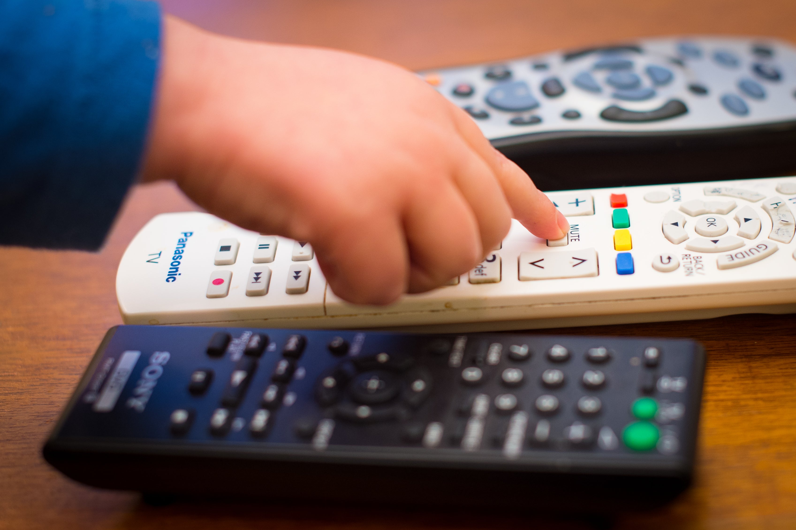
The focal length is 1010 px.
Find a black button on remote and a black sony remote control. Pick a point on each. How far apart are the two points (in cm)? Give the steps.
Black button on remote: at (645, 115), depth ≈ 35.3 cm
Black sony remote control: at (388, 416), depth ≈ 25.1 cm
Difference across the image ≈ 12.7 cm
Depth difference = 35.3 - 25.1 = 10.2 cm
Straight-line distance = sqrt(difference across the image^2 + depth difference^2) = sqrt(12.7^2 + 10.2^2) = 16.3 cm
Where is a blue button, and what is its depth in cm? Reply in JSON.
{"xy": [512, 97], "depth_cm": 37.2}
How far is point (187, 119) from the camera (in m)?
0.240
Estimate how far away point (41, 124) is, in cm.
23.6
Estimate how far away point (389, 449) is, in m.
0.243
